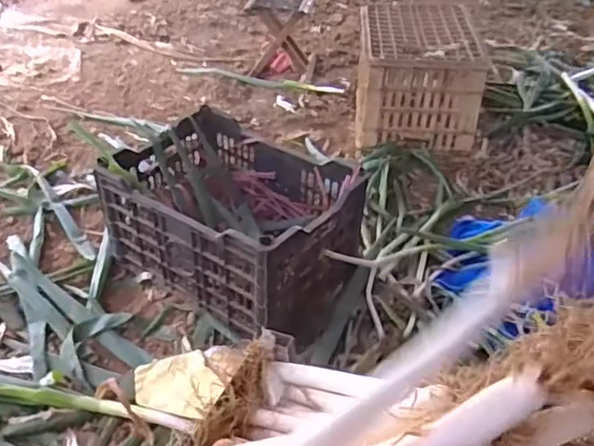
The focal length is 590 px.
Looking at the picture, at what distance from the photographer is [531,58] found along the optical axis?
222.2 cm

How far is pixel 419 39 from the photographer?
1.65m

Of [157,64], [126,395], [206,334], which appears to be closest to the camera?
[126,395]

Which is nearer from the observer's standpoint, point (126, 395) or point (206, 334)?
point (126, 395)

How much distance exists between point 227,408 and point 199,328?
0.48 m

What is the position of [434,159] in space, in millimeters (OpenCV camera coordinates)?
(390, -180, 1661)

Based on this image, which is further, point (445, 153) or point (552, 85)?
point (552, 85)

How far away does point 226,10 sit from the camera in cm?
265.8

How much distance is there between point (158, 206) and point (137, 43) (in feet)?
5.11

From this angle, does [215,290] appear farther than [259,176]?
No

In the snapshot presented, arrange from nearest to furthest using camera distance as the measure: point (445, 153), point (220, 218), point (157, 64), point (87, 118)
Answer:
point (220, 218)
point (445, 153)
point (87, 118)
point (157, 64)

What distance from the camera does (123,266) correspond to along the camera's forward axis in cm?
130.8

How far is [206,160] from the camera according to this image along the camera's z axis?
135.5 centimetres

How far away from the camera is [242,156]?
1360 mm

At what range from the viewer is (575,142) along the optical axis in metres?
1.73

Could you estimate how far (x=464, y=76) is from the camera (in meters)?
1.54

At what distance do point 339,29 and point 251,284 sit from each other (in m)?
1.71

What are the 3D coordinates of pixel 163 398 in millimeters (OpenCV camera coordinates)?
(-230, 302, 1007)

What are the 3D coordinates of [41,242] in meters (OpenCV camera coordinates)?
(-0.590, 0.045, 1.350)

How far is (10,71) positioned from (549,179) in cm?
187.4

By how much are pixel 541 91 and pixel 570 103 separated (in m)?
0.10

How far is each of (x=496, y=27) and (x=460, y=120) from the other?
1.16m

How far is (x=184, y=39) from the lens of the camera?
7.959ft
